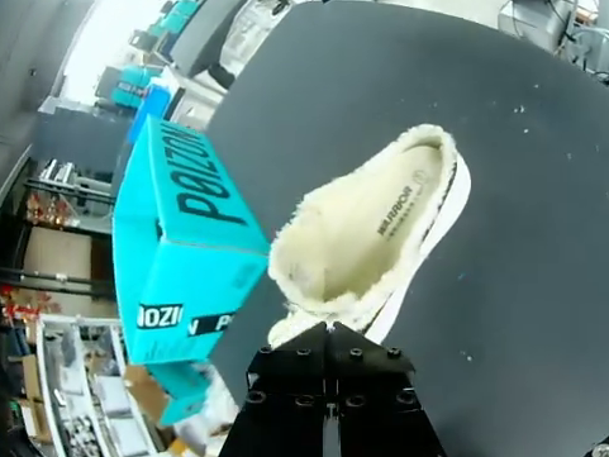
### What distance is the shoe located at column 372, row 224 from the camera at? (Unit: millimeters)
approx. 234 mm

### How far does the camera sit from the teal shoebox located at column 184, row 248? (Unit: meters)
approx. 0.260 m

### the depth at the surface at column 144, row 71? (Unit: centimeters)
approx. 132.0 cm

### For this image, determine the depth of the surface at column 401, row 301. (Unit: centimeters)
approx. 23.5 cm

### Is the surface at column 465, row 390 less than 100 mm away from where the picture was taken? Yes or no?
no

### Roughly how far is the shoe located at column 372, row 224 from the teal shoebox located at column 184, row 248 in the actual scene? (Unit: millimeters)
approx. 191 mm

